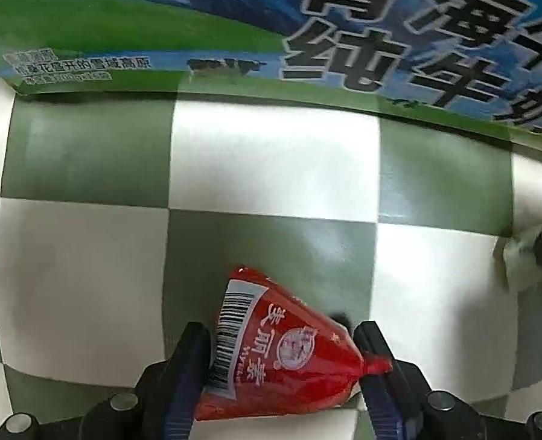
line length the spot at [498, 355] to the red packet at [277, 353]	10.6 centimetres
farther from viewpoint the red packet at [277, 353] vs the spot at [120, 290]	the spot at [120, 290]
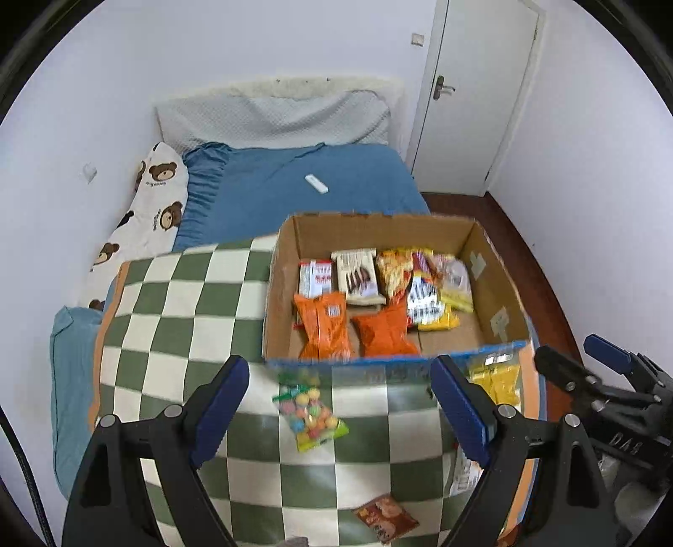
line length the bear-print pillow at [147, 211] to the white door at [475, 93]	206.8 centimetres
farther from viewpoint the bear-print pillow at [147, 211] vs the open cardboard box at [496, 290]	the bear-print pillow
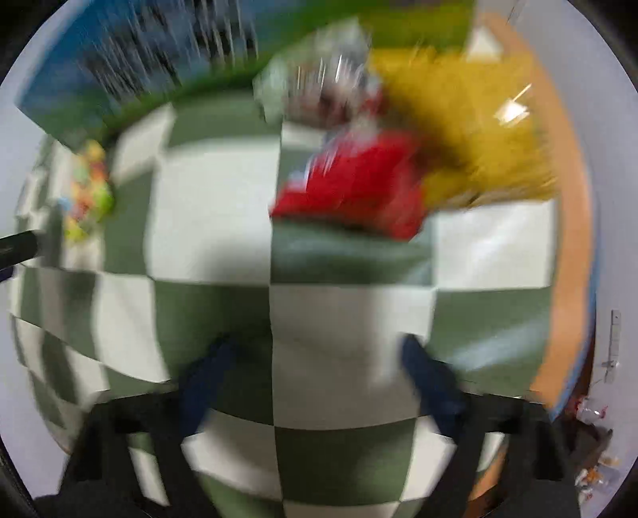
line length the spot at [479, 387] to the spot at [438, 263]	7.9 centimetres
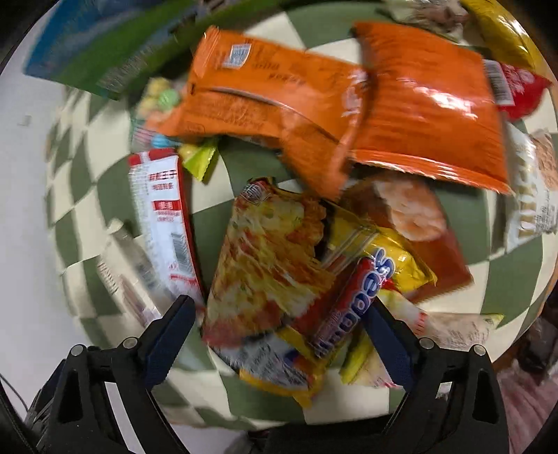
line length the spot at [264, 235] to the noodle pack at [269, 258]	1.0 centimetres
